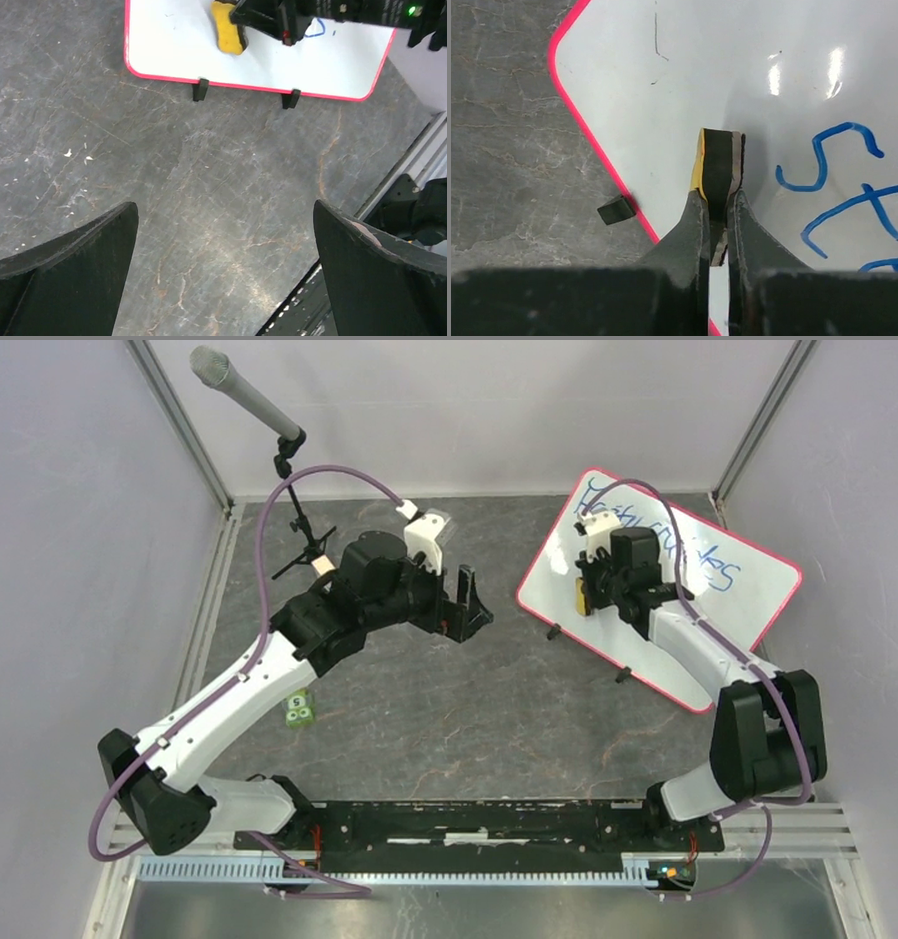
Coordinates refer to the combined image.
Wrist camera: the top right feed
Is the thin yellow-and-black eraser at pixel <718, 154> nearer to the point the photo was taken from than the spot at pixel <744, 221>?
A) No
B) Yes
A
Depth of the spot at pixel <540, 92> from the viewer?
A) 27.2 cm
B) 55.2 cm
A
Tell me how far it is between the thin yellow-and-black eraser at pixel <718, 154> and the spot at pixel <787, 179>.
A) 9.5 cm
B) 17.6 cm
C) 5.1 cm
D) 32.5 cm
C
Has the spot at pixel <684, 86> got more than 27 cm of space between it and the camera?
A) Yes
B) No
B
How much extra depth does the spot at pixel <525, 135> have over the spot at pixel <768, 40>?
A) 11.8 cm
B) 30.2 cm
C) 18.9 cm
A
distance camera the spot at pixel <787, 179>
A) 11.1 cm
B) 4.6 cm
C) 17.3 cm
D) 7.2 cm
C
